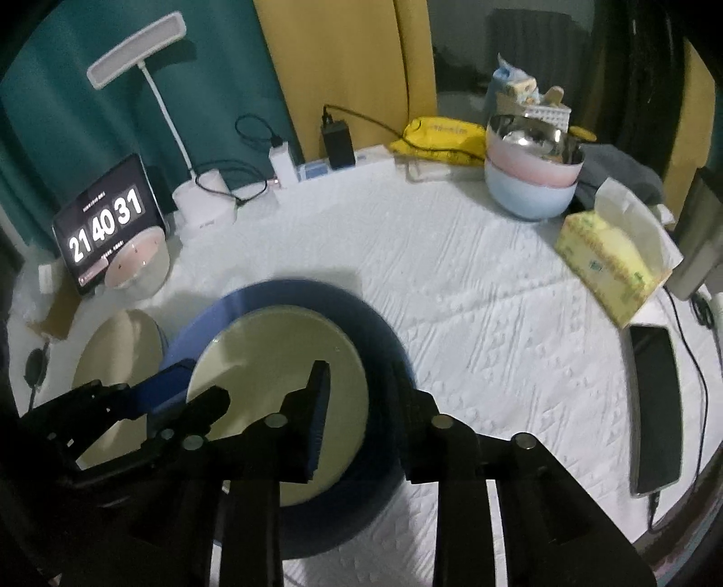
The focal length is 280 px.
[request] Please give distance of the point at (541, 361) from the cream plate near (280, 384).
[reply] About 200 mm apart.
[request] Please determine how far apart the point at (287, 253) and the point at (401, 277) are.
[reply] Close to 140 mm.
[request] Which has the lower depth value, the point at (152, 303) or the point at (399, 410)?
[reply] Looks like the point at (399, 410).
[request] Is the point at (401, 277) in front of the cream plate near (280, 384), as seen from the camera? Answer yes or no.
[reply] No
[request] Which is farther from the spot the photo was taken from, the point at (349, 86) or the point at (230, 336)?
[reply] That's the point at (349, 86).
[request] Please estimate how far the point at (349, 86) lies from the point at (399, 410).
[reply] I'd say 411 mm.
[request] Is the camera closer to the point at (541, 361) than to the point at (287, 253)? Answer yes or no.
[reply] Yes
